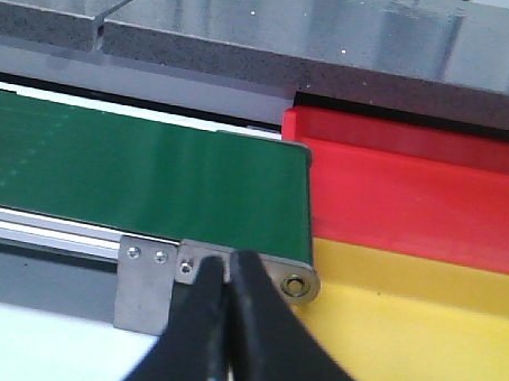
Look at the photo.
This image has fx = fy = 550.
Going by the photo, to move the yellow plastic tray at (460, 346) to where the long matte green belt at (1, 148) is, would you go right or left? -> left
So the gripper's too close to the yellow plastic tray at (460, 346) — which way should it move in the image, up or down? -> up
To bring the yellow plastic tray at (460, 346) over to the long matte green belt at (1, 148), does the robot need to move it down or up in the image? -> up
